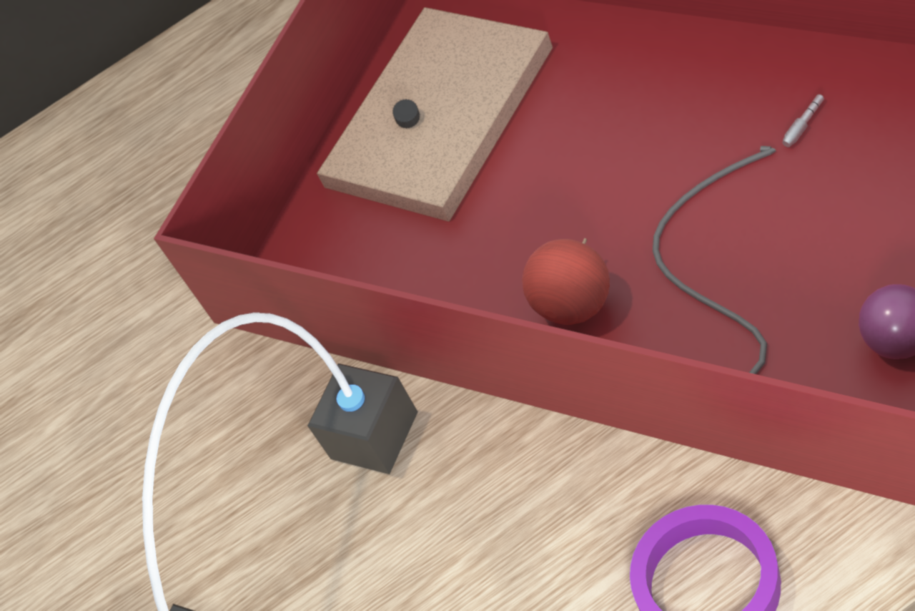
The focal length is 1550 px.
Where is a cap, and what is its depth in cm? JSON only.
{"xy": [406, 113], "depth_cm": 131.0}
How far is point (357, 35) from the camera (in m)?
1.385
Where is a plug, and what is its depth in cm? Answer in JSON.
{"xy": [801, 123], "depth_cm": 122.4}
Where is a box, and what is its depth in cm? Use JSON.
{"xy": [453, 104], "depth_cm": 132.0}
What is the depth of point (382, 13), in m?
1.415
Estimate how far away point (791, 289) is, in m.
1.152
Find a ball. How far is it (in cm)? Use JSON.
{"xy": [889, 321], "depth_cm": 106.0}
